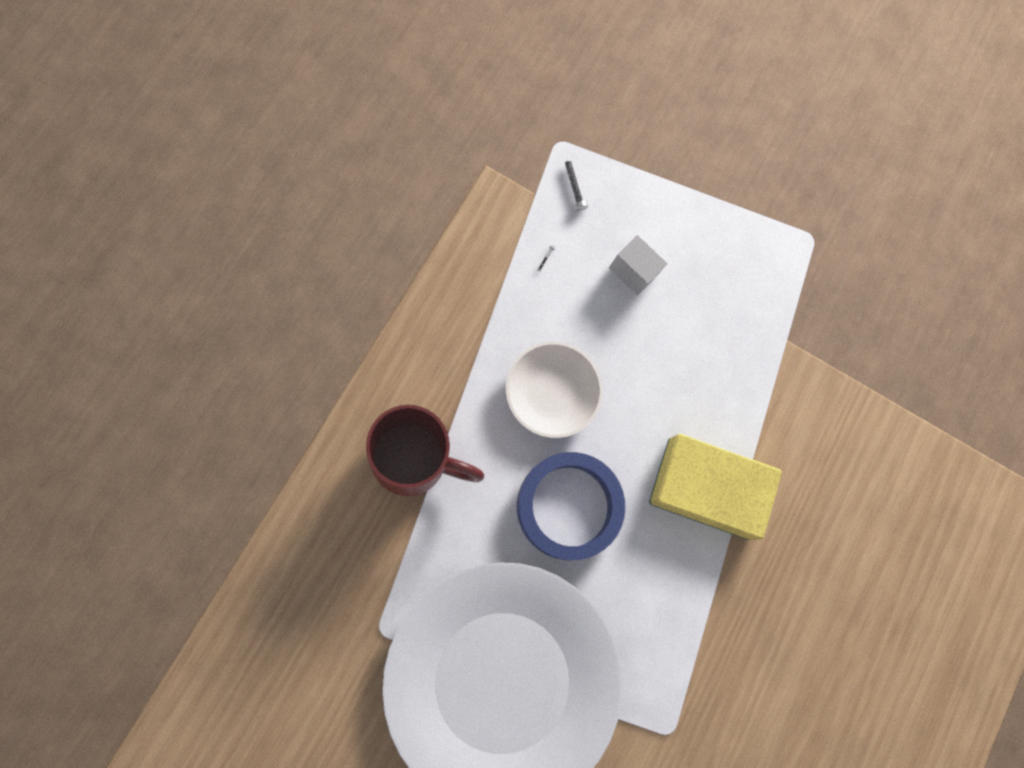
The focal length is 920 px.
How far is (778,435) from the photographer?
0.930 meters

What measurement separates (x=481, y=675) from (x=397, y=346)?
0.322m

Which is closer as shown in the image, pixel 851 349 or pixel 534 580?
pixel 534 580

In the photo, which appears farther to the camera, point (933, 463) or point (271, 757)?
point (933, 463)

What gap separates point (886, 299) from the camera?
1.951 m

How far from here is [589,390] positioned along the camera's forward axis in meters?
0.904

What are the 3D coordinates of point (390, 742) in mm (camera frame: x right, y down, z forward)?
(-110, 325, 833)

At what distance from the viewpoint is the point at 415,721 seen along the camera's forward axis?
0.825 metres

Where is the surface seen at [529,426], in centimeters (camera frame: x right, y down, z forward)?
(1.7, 4.1, 87.9)

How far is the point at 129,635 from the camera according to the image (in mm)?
1659

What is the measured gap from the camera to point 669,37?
2016 mm

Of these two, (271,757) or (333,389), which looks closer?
(271,757)

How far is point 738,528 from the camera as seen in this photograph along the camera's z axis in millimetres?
870

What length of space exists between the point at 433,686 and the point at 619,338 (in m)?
0.380

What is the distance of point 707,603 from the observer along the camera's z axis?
887mm

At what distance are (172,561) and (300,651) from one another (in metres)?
0.958

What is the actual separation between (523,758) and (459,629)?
0.128m
